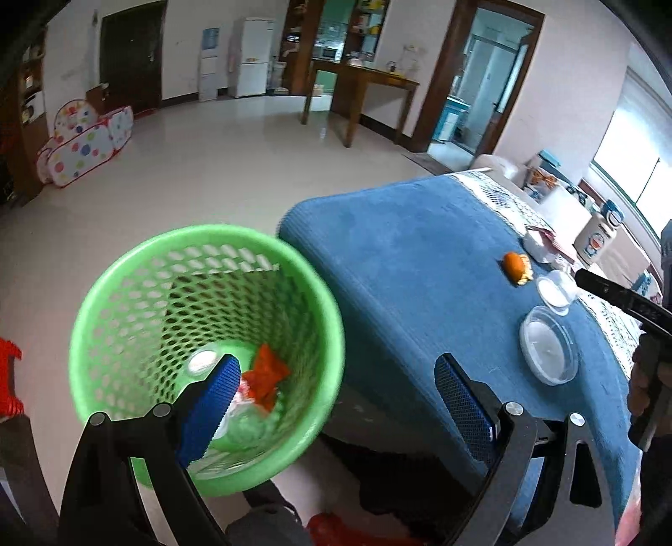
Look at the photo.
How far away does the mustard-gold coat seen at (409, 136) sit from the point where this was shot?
not in frame
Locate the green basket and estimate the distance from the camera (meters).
(126, 269), 0.21 m
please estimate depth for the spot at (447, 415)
0.17 m
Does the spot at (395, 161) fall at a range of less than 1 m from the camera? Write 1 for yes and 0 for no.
0
